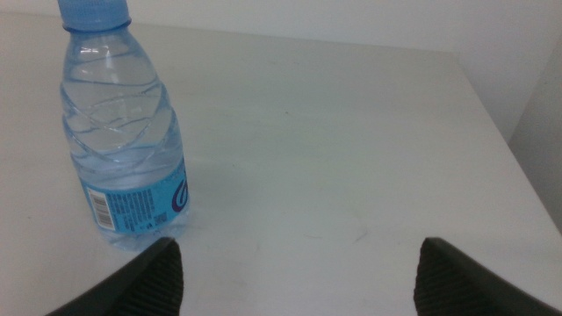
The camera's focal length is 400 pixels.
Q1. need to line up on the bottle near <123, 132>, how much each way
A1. left by 9.4 centimeters / up by 0.8 centimeters

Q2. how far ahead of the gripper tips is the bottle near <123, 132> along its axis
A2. 11.0 centimeters

